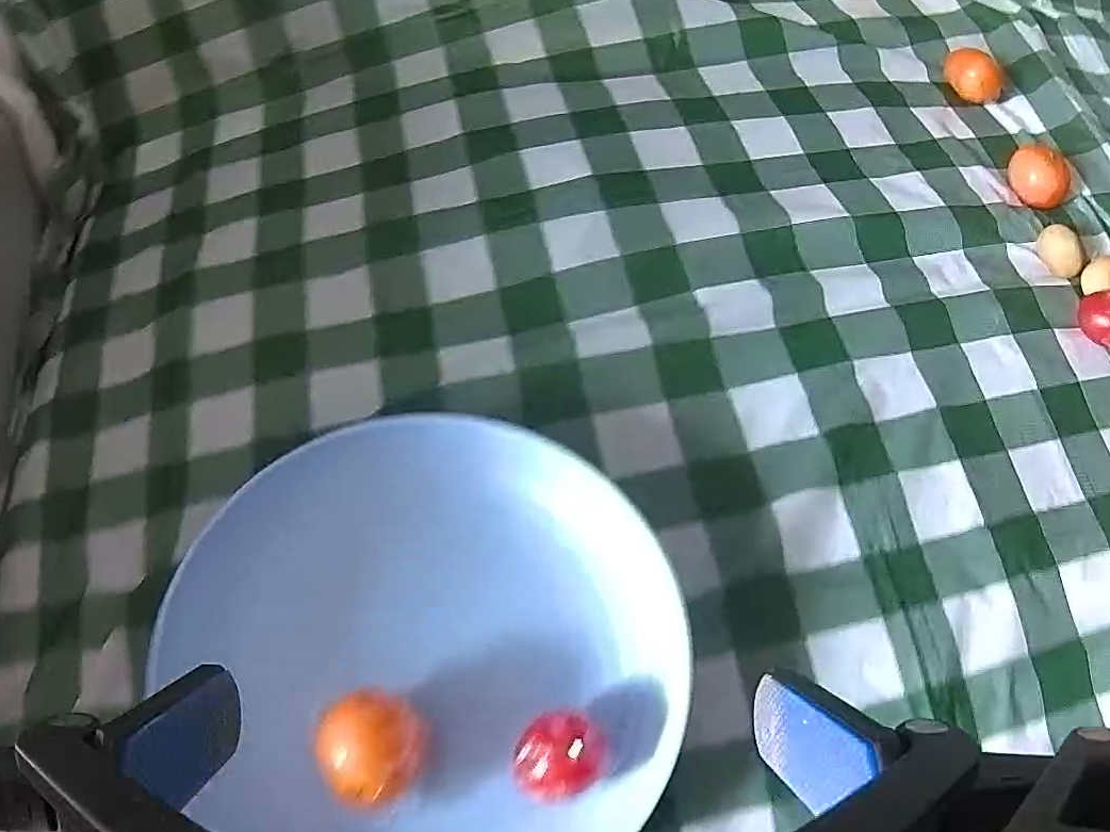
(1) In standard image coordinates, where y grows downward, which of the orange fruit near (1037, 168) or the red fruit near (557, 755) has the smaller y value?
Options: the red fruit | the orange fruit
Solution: the orange fruit
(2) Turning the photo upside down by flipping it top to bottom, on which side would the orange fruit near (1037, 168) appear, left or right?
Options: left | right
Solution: right
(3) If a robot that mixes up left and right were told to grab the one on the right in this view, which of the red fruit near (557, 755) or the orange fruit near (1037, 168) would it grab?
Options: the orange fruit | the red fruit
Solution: the red fruit
